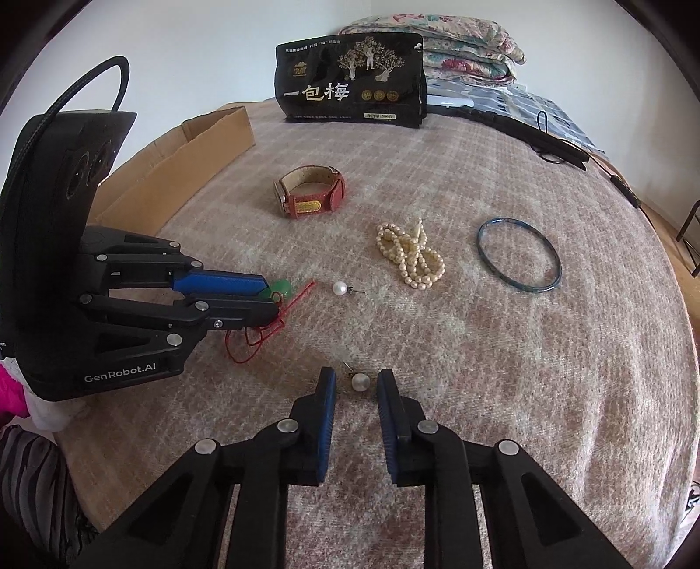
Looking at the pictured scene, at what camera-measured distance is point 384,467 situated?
0.333 ft

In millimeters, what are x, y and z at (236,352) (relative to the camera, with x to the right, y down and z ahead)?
(-65, 27, 140)

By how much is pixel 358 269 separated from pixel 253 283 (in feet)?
0.213

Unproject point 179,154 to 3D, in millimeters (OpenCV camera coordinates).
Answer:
(-180, -156, 205)

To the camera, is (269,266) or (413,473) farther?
(269,266)

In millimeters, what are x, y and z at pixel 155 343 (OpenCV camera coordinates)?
(-78, 16, 86)

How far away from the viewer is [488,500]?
0.179ft

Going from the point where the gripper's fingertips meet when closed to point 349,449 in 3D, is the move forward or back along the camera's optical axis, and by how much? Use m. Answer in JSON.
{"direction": "back", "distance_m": 0.022}

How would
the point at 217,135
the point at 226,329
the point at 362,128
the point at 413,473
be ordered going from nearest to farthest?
the point at 413,473, the point at 226,329, the point at 217,135, the point at 362,128

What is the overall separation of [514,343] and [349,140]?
0.955ft

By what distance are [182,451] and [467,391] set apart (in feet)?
0.497

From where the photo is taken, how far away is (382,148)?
0.268 metres

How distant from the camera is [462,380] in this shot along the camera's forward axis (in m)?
0.121

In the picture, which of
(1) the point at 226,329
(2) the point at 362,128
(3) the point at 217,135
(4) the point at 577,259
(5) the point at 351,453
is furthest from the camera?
(2) the point at 362,128

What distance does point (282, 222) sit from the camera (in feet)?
0.656

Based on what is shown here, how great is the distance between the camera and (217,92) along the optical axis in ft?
1.643

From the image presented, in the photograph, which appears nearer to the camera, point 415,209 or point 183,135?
point 415,209

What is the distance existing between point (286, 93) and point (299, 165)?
0.686ft

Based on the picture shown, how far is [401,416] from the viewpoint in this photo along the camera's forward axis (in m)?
0.084

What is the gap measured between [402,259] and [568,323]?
116 millimetres

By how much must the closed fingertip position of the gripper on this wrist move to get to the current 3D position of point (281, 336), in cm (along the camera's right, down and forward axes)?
(-3.9, -1.9, 1.4)

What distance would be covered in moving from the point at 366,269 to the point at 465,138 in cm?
27.7

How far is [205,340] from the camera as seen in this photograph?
0.477ft

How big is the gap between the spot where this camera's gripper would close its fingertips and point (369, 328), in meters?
0.028

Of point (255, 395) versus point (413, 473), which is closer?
point (413, 473)

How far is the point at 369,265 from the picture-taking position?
0.543ft

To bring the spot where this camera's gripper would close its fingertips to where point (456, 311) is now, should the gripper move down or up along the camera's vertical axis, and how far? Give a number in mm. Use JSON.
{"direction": "up", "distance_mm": 33}
